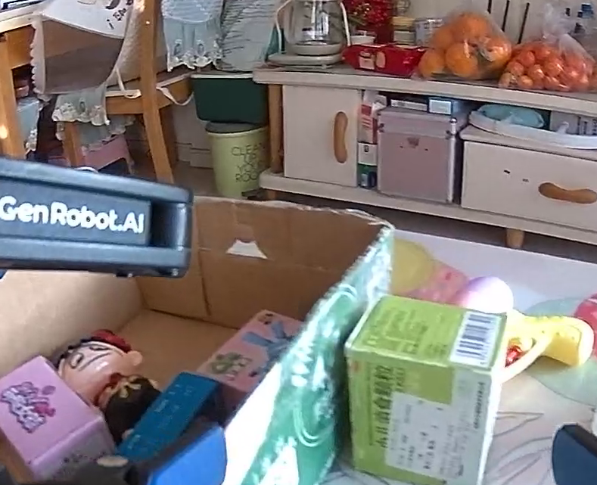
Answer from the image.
1. Say which is more distant from the camera: point [350, 131] or point [91, 395].
The more distant is point [350, 131].
2. Where in the image do you see a pink-purple box, and how far from the camera (in inches)? It may not be in the frame, in which case answer can't see it.
[32, 412], 9.1 inches
3. Point to any box wall. It may not be in the frame, in which case answer can't see it.
[305, 397]
4. What is the true 3D distance from point [319, 259] to the yellow toy near [555, 337]? I need it in inches. It may not be in the frame, in which case answer can't see it.
Roughly 6.2 inches in a straight line.
5. what depth is the green carton near [426, 390] at
I need it in inches. It may not be in the frame, in which case answer can't see it.
8.9 inches or so.
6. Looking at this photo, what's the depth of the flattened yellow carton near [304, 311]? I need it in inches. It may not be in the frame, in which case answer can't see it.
can't see it
